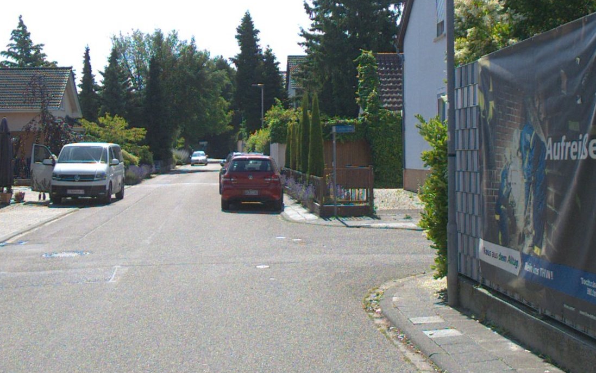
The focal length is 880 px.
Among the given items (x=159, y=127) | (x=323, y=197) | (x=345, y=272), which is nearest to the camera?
(x=345, y=272)

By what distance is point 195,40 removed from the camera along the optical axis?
244ft

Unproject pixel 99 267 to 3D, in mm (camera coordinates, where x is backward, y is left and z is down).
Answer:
(-12375, 2808, 1094)

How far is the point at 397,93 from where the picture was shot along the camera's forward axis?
37345 mm

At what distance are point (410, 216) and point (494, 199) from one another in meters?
13.0

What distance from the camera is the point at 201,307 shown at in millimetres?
8898

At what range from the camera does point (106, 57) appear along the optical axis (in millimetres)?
73944

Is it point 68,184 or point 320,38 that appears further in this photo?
point 320,38

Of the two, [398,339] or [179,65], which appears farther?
[179,65]

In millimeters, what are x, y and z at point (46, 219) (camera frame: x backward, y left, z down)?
(-22636, 6532, 811)

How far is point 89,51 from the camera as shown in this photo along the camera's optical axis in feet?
218

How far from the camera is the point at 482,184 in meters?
8.46

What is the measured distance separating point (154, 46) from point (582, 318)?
68011mm

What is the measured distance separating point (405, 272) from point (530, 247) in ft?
14.7

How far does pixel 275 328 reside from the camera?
26.0ft

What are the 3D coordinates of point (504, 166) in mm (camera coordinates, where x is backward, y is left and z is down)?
(-7648, -1788, -170)

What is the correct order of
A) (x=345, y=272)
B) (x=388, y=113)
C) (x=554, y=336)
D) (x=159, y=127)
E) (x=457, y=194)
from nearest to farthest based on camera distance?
1. (x=554, y=336)
2. (x=457, y=194)
3. (x=345, y=272)
4. (x=388, y=113)
5. (x=159, y=127)

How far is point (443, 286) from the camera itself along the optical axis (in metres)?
10.2

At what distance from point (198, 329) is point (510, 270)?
2.77 metres

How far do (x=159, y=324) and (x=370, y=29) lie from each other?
55579 mm

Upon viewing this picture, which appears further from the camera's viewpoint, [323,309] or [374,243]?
[374,243]

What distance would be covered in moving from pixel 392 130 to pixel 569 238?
98.5ft

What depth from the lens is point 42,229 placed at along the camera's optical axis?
64.9 feet
